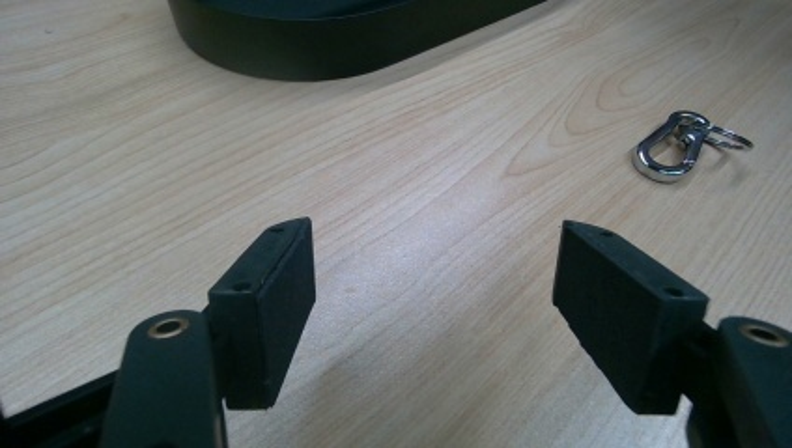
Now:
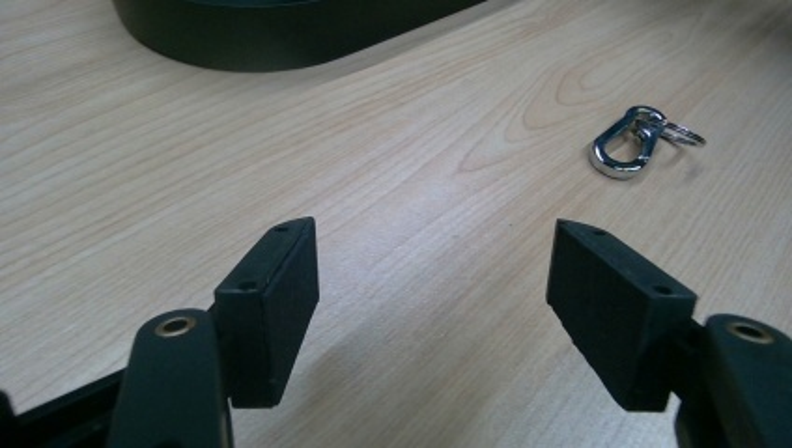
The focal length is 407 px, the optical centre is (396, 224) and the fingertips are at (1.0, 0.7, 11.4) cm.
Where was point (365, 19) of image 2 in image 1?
[409, 30]
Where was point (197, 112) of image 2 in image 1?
[254, 120]
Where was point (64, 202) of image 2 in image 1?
[140, 203]
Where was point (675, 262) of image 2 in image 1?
[725, 264]
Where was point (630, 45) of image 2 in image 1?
[667, 52]
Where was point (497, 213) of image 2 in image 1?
[546, 215]
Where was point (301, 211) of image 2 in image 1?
[360, 212]
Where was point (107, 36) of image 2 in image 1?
[169, 49]
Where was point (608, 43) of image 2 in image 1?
[645, 50]
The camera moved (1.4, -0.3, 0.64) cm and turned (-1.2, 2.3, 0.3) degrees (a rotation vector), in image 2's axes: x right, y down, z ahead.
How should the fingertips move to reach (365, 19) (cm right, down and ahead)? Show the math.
Match in image 1: (409, 30)
Lens distortion: small
Without the rotation = (409, 30) rotated by (1.2, -2.3, -0.3) degrees = (392, 19)
Parallax in x = 392 − 365 = 27 px
Pixels from centre = 392 − 396 = -4 px
Depth = (focal length × move right − pixels from centre × move ahead) / parallax = (407 × 1.4 − (-4) × 0.64) / 27 = (569.8 − (-2.56)) / 27 = 572.36 / 27 = 21.2 cm
Right of the camera = (x − centre x) × depth / focal length = (365 − 396) × 21.2 / 407 = -1.6 cm
Down from the camera = (y − centre y) × depth / focal length = (19 − 224) × 21.2 / 407 = -10.7 cm
Offset = (right, down, depth) − fingertips = (-1.6, -10.7, 21.2) − (1.0, 0.7, 11.4) = (-2.6, -11.4, 9.8) cm
Would closing now pinch that exact spot? no
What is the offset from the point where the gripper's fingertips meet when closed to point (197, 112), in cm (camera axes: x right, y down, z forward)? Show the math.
Match in image 1: (254, 120)
Lens distortion: small
Without the rotation = (254, 120) rotated by (1.2, -2.3, -0.3) degrees = (234, 110)
Parallax in x = 234 − 197 = 37 px
Pixels from centre = 234 − 396 = -162 px
Depth = (focal length × move right − pixels from centre × move ahead) / parallax = (407 × 1.4 − (-162) × 0.64) / 37 = (569.8 − (-103.68)) / 37 = 673.48 / 37 = 18.2 cm
Right of the camera = (x − centre x) × depth / focal length = (197 − 396) × 18.2 / 407 = -8.9 cm
Down from the camera = (y − centre y) × depth / focal length = (112 − 224) × 18.2 / 407 = -5.0 cm
Offset = (right, down, depth) − fingertips = (-8.9, -5.0, 18.2) − (1.0, 0.7, 11.4) = (-9.9, -5.7, 6.8) cm
Would closing now pinch that exact spot? no
